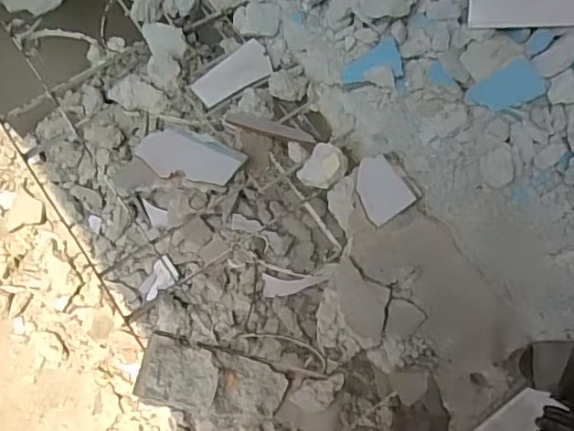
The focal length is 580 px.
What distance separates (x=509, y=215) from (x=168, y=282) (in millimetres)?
798

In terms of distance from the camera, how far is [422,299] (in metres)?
0.87

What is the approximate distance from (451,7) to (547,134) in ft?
0.84

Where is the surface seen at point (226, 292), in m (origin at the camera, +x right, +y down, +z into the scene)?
(-0.141, 0.179, 1.340)

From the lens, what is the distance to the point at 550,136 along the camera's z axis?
0.89m

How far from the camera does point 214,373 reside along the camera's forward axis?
2.723 feet

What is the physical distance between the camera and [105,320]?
4.636 ft

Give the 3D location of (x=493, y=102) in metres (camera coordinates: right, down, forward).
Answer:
(0.324, -0.177, 0.910)

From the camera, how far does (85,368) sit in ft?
4.58

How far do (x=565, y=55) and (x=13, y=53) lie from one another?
3.473ft

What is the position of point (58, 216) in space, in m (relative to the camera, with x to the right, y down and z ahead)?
(-0.591, 0.004, 1.496)

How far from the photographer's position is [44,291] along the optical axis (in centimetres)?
145.6

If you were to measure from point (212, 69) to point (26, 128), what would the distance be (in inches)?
28.52

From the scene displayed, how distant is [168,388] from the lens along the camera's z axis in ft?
2.69

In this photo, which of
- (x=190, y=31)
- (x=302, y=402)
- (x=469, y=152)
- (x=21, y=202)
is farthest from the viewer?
(x=21, y=202)

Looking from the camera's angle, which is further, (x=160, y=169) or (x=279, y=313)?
(x=279, y=313)

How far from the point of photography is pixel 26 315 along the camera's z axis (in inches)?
56.87

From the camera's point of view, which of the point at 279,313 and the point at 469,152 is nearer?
the point at 469,152

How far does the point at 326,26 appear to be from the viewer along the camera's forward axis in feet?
3.20

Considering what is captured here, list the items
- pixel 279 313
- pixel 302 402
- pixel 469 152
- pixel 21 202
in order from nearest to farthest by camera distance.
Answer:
pixel 302 402, pixel 469 152, pixel 279 313, pixel 21 202

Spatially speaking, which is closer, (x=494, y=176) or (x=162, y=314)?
(x=494, y=176)

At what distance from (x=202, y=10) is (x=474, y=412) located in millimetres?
843

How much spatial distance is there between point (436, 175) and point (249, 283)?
57.4cm
